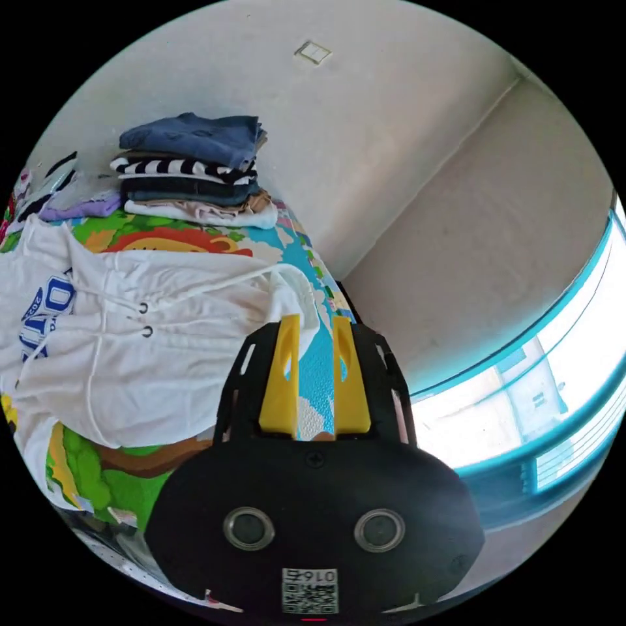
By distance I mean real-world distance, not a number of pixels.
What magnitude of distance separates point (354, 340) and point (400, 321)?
138.7 cm

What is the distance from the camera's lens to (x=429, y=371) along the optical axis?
117.0cm

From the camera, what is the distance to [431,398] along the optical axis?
1.236 metres

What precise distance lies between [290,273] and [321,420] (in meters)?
0.307

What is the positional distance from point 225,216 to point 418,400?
167.7cm

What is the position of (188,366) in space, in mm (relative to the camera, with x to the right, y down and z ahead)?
(-184, 70, 226)

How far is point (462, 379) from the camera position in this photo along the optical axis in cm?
100.2

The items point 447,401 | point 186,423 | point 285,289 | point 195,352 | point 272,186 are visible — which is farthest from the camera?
point 447,401

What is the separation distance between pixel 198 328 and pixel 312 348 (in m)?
0.225

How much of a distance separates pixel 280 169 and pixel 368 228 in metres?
0.787

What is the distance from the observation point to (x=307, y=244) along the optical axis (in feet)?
2.117

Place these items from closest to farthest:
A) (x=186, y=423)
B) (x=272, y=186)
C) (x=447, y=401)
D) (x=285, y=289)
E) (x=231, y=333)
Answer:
1. (x=186, y=423)
2. (x=231, y=333)
3. (x=285, y=289)
4. (x=272, y=186)
5. (x=447, y=401)

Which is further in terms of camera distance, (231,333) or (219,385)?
(231,333)

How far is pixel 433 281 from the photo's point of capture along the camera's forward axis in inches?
43.47

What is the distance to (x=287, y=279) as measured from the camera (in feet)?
1.308

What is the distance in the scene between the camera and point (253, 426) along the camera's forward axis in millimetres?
58

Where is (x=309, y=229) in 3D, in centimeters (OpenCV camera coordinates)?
(-4.0, -55.6, 108.7)

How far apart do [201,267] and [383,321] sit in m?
1.374

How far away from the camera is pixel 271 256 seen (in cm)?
49.2

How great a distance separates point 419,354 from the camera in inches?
48.16

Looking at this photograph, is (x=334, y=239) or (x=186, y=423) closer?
(x=186, y=423)

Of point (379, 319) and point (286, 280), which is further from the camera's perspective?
point (379, 319)

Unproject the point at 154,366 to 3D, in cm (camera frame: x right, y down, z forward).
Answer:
(-22.8, 6.9, 19.6)
